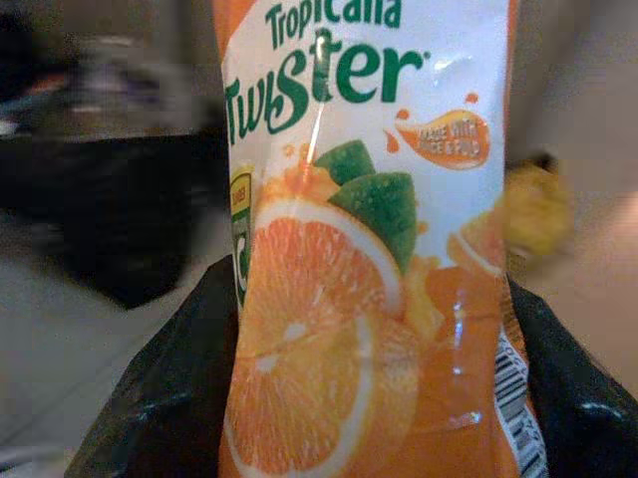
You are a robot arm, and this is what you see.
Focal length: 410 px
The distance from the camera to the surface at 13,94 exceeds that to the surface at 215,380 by seven hundred ninety-two millimetres.
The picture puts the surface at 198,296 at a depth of seventy-five millimetres.
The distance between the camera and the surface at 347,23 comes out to sixty millimetres.
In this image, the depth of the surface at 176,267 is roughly nine hundred thirteen millimetres.
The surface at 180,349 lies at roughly sixty-four millimetres from the camera.
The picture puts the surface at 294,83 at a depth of sixty-three millimetres.
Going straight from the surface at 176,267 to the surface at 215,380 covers nine hundred six millimetres.
